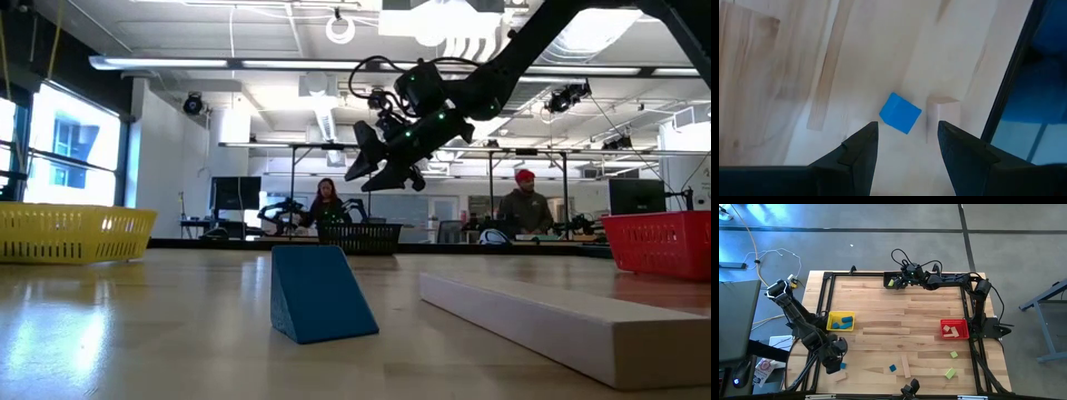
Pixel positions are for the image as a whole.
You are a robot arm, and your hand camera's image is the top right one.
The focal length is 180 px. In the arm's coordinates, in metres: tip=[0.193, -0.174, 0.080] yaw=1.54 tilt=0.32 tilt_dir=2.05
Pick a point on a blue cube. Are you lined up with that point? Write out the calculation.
Blue cube: at (900, 113)
Where the gripper would land: (879, 100)
Error right in the picture ≈ 0.015 m
Error up in the picture ≈ -0.008 m
Picture right, in the arm's axes = (cos(yaw), sin(yaw)) = (cos(1.54), sin(1.54)) = (0.031, 1.000)
Picture up, in the arm's axes = (-sin(yaw), cos(yaw)) = (-1.000, 0.031)
Move = error right · picture right + error up · picture up = 0.015 · (0.031, 1.000) + (-0.008) · (-1.000, 0.031) = (0.008, 0.015) m
New position = tip + move = (0.193, -0.174) + (0.008, 0.015) = (0.201, -0.159) m
Length of the move = √(0.008² + 0.015²) = 0.017 m
Lined up (within 0.02 m)? 0.017 < 0.02, so yes
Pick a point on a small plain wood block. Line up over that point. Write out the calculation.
Small plain wood block: at (942, 111)
Where the gripper would land: (879, 100)
Error right in the picture ≈ 0.075 m
Error up in the picture ≈ -0.016 m
Picture right, in the arm's axes = (cos(yaw), sin(yaw)) = (cos(1.54), sin(1.54)) = (0.031, 1.000)
Picture up, in the arm's axes = (-sin(yaw), cos(yaw)) = (-1.000, 0.031)
Move = error right · picture right + error up · picture up = 0.075 · (0.031, 1.000) + (-0.016) · (-1.000, 0.031) = (0.018, 0.075) m
New position = tip + move = (0.193, -0.174) + (0.018, 0.075) = (0.211, -0.099) m
Length of the move = √(0.018² + 0.075²) = 0.077 m
Lined up before the move (within 0.02 m)? 0.077 ≥ 0.02, so no
